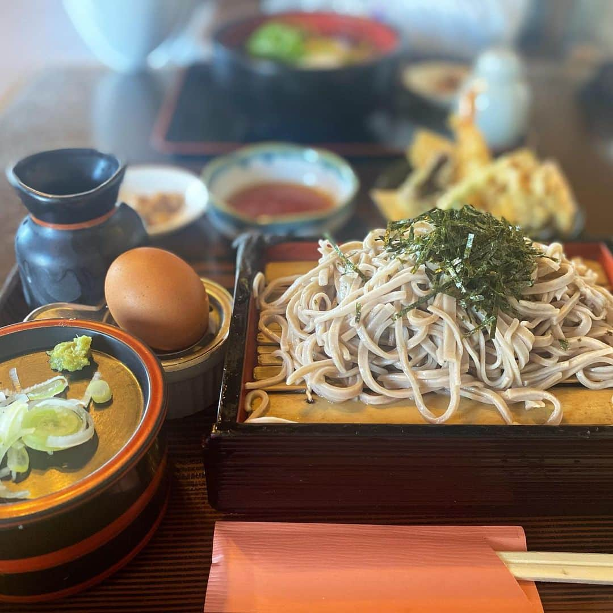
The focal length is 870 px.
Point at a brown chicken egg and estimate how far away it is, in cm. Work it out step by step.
Position in the image: (157, 298)
Endpoints: (115, 260), (200, 338)
Apparent size = sqrt((200 - 115)**2 + (338 - 260)**2) = 115 px
True size ~ 5.8 cm
Depth = focal length * true size / apparent size = 870 * 5.8 / 115 = 43.9 cm
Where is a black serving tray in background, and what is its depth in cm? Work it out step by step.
Position in the image: (237, 127)
Endpoints: (159, 117), (445, 129)
Apparent size = sqrt((445 - 159)**2 + (129 - 117)**2) = 286 px
True size ~ 23.7 cm
Depth = focal length * true size / apparent size = 870 * 23.7 / 286 = 72.1 cm
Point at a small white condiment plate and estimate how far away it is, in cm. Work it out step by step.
Position in the image: (167, 184)
Endpoints: (124, 176), (205, 208)
Apparent size = sqrt((205 - 124)**2 + (208 - 176)**2) = 87 px
True size ~ 6.2 cm
Depth = focal length * true size / apparent size = 870 * 6.2 / 87 = 62.0 cm
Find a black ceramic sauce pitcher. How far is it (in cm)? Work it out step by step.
Position in the image: (71, 223)
Endpoints: (65, 301), (76, 148)
Apparent size = sqrt((76 - 65)**2 + (301 - 148)**2) = 153 px
True size ~ 8.1 cm
Depth = focal length * true size / apparent size = 870 * 8.1 / 153 = 46.1 cm
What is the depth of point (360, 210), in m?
0.628
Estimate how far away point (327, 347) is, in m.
0.431
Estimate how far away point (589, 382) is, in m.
0.429
